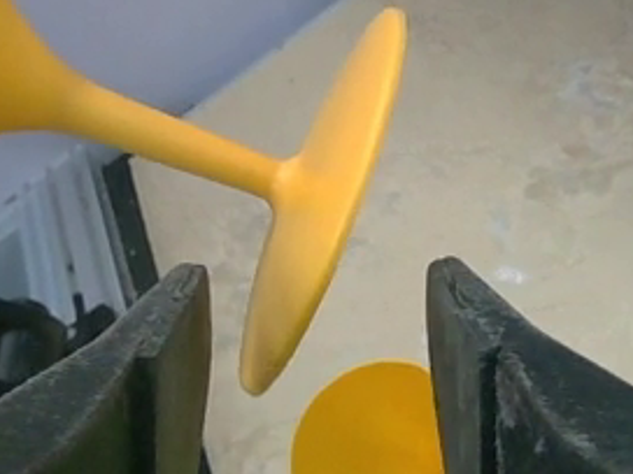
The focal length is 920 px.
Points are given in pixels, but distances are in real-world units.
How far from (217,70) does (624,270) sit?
448mm

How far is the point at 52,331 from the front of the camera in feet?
2.069

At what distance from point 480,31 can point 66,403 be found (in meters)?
0.658

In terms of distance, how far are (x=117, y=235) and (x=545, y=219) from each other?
39.2 centimetres

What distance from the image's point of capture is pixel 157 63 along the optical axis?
2.720 ft

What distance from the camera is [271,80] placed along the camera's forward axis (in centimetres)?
80.4

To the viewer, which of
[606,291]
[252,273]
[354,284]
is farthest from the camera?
[252,273]

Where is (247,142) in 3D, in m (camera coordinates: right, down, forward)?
(-0.059, -0.081, 0.782)

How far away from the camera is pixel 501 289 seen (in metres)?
0.597

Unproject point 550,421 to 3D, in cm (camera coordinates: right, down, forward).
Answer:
(2.1, 1.6, 8.3)

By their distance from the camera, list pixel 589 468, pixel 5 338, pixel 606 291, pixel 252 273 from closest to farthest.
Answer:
pixel 589 468
pixel 606 291
pixel 5 338
pixel 252 273

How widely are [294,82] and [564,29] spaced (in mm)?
238

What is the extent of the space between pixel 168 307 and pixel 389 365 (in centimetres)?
31.1

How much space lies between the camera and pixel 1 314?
0.606m

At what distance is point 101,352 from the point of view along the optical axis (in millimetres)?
105

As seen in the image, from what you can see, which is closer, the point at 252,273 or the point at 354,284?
the point at 354,284

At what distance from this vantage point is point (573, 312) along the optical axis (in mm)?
564

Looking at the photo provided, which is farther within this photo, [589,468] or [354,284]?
[354,284]

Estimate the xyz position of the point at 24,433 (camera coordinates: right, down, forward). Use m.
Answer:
(-0.026, 0.017, 0.082)

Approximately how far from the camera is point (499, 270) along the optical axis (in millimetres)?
604

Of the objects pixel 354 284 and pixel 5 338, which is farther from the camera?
pixel 354 284

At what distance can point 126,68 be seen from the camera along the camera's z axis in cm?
82.2

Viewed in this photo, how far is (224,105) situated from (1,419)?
750 mm
